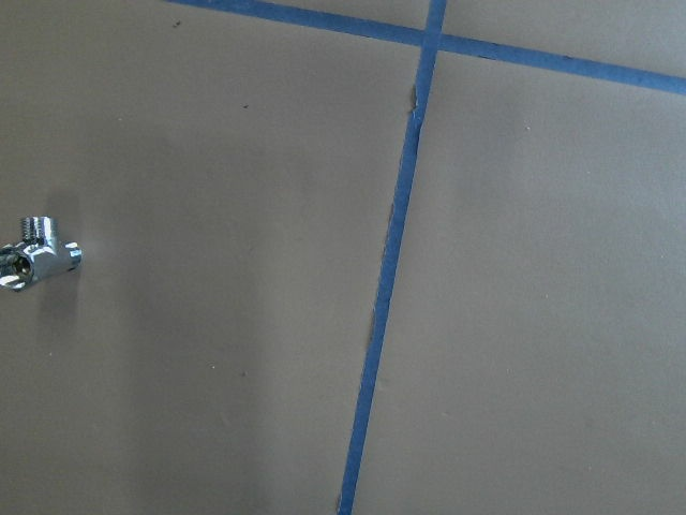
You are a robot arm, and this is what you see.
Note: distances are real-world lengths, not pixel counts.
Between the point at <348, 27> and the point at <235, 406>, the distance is 262 millimeters.
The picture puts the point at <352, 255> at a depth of 332 millimeters.
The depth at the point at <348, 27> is 314 millimeters.
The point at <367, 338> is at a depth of 339 millimeters.
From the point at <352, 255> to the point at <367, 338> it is 58 millimeters.
